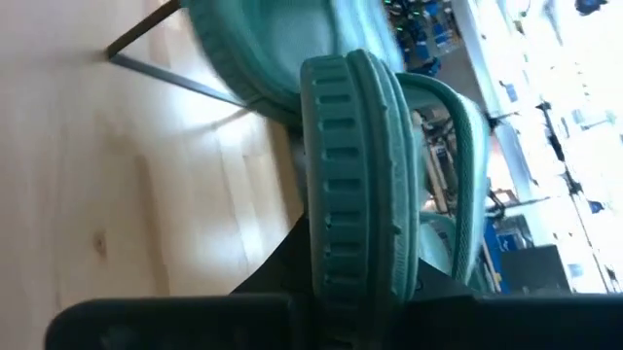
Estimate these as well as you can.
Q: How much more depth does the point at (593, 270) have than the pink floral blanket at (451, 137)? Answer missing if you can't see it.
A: missing
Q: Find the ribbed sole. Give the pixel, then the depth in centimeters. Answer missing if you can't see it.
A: (351, 175), 6.2 centimetres
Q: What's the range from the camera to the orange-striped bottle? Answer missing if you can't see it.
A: missing
